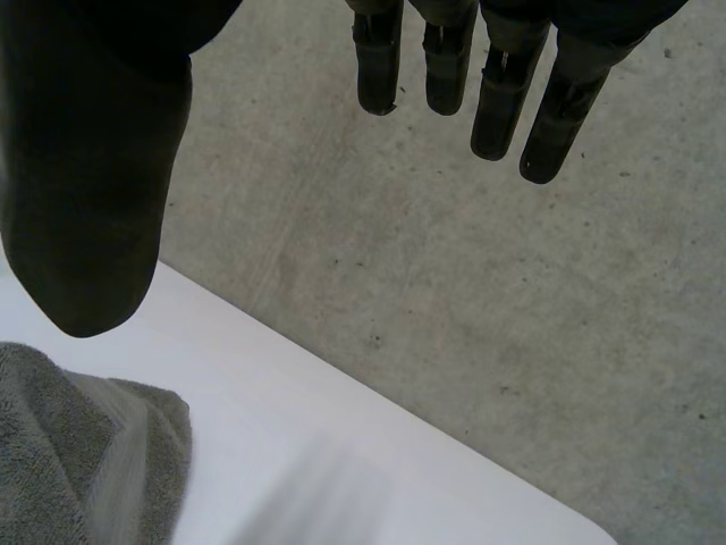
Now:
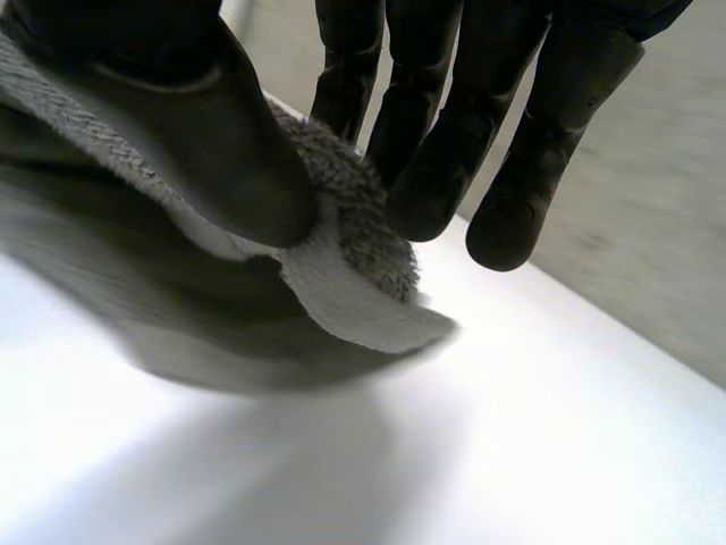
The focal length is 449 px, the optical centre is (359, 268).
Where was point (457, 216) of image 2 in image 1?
[258, 324]
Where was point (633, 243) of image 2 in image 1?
[403, 340]
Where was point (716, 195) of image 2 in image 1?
[454, 301]
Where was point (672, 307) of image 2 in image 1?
[437, 391]
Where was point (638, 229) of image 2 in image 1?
[405, 329]
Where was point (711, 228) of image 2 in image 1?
[455, 326]
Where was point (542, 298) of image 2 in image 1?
[331, 403]
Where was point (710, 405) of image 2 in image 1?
[465, 477]
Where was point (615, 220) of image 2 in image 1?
[388, 322]
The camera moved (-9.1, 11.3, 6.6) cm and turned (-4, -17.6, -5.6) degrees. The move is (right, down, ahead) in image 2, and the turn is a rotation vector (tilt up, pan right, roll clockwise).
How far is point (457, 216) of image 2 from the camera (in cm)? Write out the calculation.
In image 1: (258, 324)
Lens distortion: small
With the camera's turn undone = (258, 324) rotated by (4, 17.6, 5.6) degrees = (394, 288)
Parallax in y = 288 - 216 = 72 px
Pixels from centre = 288 - 268 = 20 px
Depth = (focal length × move down - pixels from centre × move ahead) / parallax = (449 × 11.3 - 20 × 6.6) / 72 = (5073.7 - 132) / 72 = 4941.7 / 72 = 68.6 cm
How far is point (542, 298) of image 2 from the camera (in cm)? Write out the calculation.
In image 1: (331, 403)
Lens distortion: small
With the camera's turn undone = (331, 403) rotated by (4, 17.6, 5.6) degrees = (458, 376)
Parallax in x = 458 - 542 = -84 px
Pixels from centre = 458 - 359 = 99 px
Depth = (focal length × move right - pixels from centre × move ahead) / parallax = (449 × (-9.1) - 99 × 6.6) / (-84) = (-4085.9 - 653.4) / (-84) = -4739.3 / (-84) = 56.4 cm
